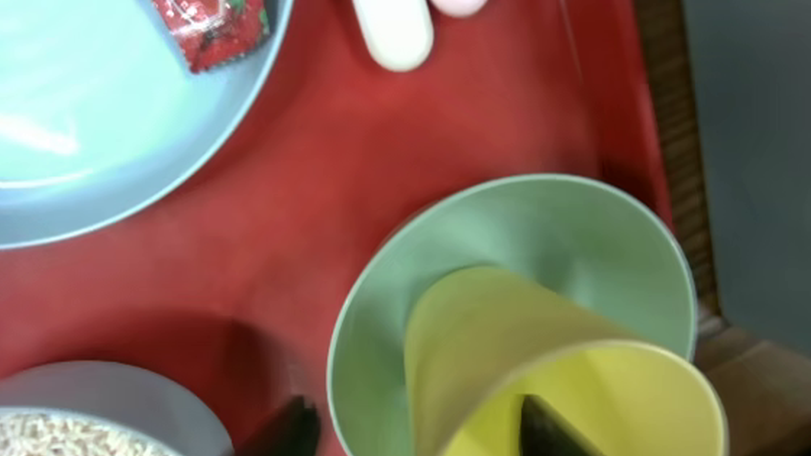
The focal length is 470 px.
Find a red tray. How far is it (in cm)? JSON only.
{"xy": [196, 293], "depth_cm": 16.5}
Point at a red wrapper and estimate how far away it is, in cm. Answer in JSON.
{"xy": [216, 20], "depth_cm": 13.3}
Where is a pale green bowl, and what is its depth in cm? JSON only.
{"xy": [553, 228], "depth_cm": 16.6}
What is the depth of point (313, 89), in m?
0.154
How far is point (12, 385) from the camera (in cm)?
13.8
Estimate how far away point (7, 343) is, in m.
0.158
